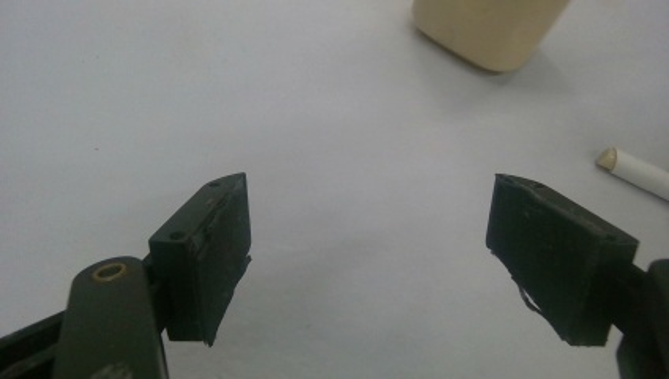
Which object, the spot at pixel (97, 114) or the cup at pixel (486, 30), has more distance to the camera?
the cup at pixel (486, 30)
Where along the depth axis is the spot at pixel (209, 296), counting from the camera in centimeters? Say it as you would aloud.
seven centimetres
How far is the cup at pixel (486, 30) from the spot at pixel (209, 296) in centimeters? Say it as you would aloud.
twenty centimetres
Next, the distance between the spot at pixel (97, 114) and the spot at pixel (362, 283). (in centimeters) Say it as you would aloud.
fifteen centimetres
